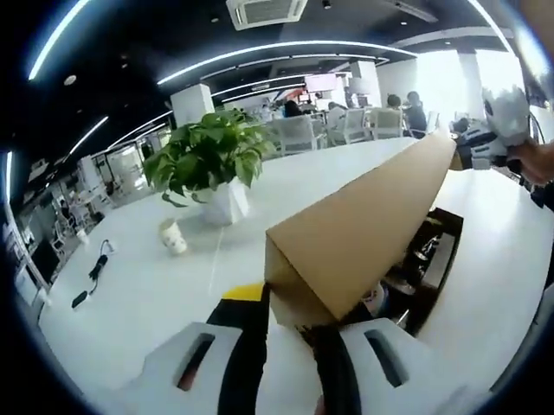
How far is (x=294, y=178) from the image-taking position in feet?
2.305

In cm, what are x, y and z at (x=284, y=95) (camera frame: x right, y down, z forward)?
(-1.4, -342.0, 527.5)

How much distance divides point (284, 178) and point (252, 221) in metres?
0.288

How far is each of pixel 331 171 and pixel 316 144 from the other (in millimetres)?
1874

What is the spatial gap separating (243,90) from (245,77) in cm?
46.5

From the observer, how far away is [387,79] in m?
4.281

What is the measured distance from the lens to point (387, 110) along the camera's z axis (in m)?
2.236

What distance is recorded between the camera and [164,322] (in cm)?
23.1

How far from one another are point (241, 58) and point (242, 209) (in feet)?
16.742

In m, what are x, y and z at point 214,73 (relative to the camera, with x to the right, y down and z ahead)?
(-2.023, -3.664, 4.039)

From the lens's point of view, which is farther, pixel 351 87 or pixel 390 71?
pixel 390 71

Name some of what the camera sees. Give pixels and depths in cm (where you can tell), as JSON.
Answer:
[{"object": "potted plant", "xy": [212, 159], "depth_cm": 39.2}, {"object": "white worktop", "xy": [130, 277]}, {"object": "paper cup", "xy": [173, 234], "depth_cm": 38.9}, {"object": "cardboard lid", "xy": [363, 230]}]

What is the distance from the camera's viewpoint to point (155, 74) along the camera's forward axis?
100.42 inches

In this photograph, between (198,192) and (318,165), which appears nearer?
(198,192)

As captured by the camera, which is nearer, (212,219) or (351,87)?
(212,219)

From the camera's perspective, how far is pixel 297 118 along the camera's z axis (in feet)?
7.318

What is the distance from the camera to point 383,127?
2.419m

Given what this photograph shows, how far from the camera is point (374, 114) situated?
2394mm
